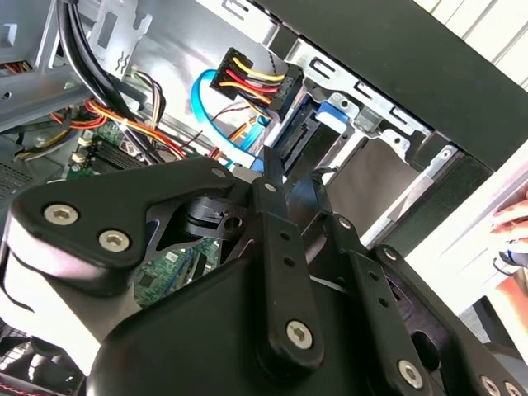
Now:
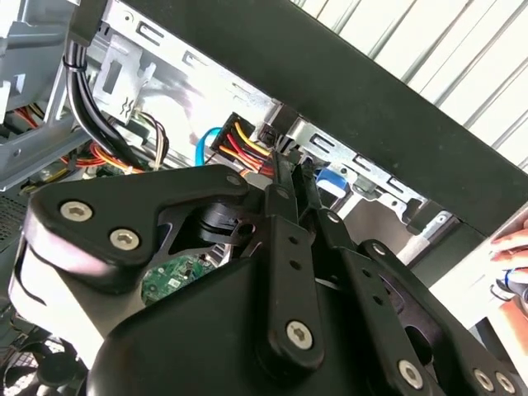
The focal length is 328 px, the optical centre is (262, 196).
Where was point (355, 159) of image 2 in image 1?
[356, 86]
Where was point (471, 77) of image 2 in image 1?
[474, 36]
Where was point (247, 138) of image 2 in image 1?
[249, 68]
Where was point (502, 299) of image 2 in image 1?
[505, 274]
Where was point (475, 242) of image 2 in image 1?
[481, 177]
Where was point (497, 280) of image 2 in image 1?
[500, 252]
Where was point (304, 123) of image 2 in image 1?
[303, 45]
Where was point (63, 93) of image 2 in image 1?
[55, 37]
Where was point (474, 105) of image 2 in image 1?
hidden
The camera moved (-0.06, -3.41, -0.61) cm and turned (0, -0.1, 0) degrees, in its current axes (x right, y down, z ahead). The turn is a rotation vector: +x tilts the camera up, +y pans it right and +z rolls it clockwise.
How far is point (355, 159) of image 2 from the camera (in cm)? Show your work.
Match in image 1: (356, 86)
Lens distortion: small
Corrected for the turn = (356, 86) rotated by (0, 0.1, 0) degrees = (357, 86)
Parallax in y = 86 − 159 = -73 px
Pixels from centre = 86 − 196 = -110 px
Depth = (focal length × move down − pixels from centre × move ahead) / parallax = (328 × (-3.41) − (-110) × (-0.61)) / (-73) = (-1118.48 − 67.1) / (-73) = -1185.58 / (-73) = 16.2 cm
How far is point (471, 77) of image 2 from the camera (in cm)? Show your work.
Match in image 1: (474, 36)
Lens distortion: small
Corrected for the turn = (474, 36) rotated by (0, 0.1, 0) degrees = (475, 36)
Parallax in y = 36 − 77 = -41 px
Pixels from centre = 36 − 196 = -160 px
Depth = (focal length × move down − pixels from centre × move ahead) / parallax = (328 × (-3.41) − (-160) × (-0.61)) / (-41) = (-1118.48 − 97.6) / (-41) = -1216.08 / (-41) = 29.7 cm
